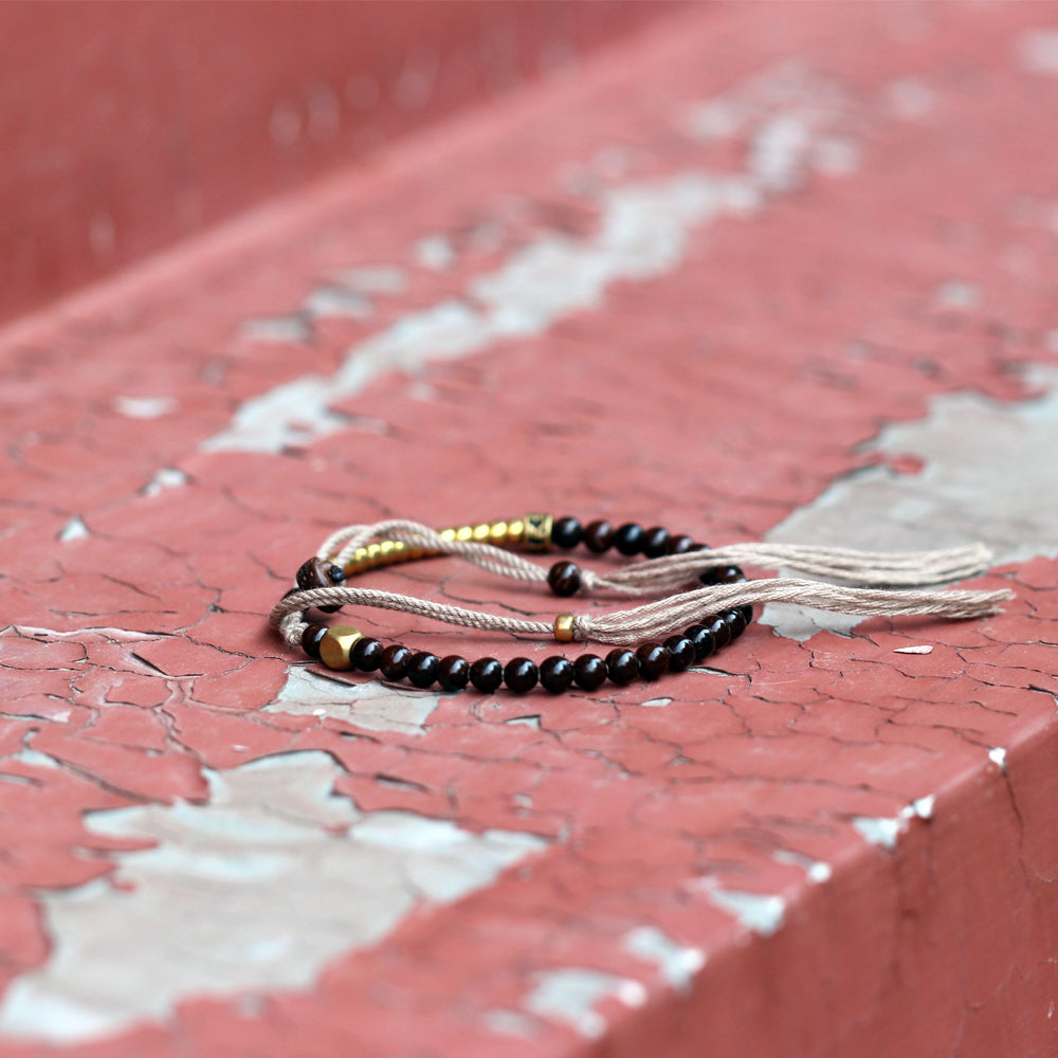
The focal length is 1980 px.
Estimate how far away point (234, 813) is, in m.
0.237
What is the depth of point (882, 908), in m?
0.231
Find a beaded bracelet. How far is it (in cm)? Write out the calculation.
Pixel: (666, 577)
Opposite edges: (274, 608), (1009, 593)
Size in the image = sqrt((1009 - 274)^2 + (608 - 593)^2) = 735 px
Real size: about 10.2 cm
Depth = focal length * real size / size in the image = 1980 * 10.2 / 735 = 27.5 cm
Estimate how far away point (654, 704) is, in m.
0.260
